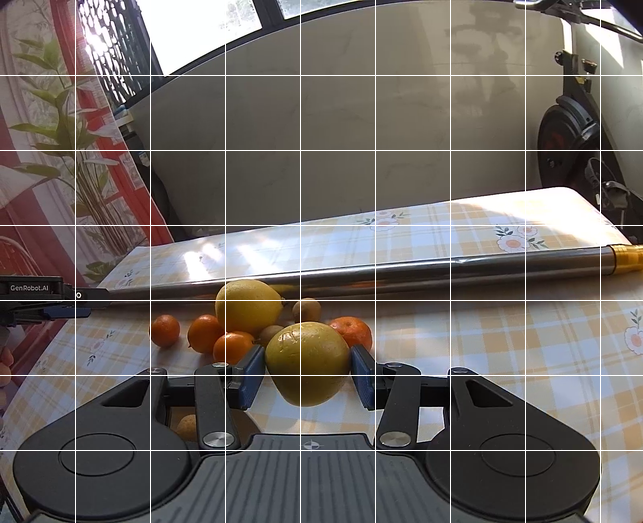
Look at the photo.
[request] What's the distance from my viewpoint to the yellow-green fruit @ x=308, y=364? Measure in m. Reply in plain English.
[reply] The yellow-green fruit @ x=308, y=364 sits about 0.123 meters away.
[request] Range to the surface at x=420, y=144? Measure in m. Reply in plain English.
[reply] 1.164 meters.
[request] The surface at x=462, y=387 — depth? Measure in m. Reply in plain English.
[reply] Around 0.075 meters.
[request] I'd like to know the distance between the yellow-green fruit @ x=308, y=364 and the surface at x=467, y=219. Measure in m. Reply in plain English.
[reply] I get 0.320 meters.
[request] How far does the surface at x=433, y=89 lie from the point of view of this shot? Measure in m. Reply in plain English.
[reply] Approximately 0.994 meters.
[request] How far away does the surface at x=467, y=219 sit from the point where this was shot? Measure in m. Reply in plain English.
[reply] Around 0.340 meters.
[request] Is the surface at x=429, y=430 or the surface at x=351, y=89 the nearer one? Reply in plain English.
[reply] Closer: the surface at x=429, y=430
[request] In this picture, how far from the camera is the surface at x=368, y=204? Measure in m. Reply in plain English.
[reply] Close to 1.415 meters.
